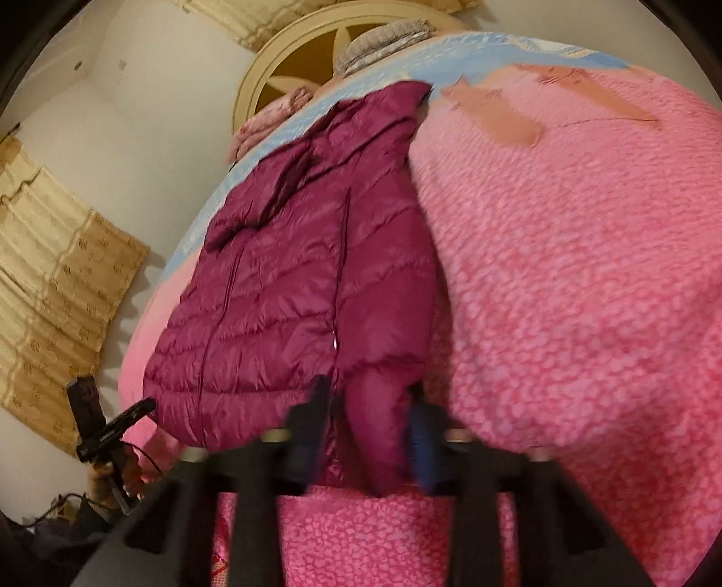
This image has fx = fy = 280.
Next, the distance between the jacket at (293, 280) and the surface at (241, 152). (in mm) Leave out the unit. 1551
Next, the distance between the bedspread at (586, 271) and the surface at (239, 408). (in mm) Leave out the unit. 219
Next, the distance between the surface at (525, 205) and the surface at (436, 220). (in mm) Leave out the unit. 58
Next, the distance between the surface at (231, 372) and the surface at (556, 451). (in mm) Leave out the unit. 207
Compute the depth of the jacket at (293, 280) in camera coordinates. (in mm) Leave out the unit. 197
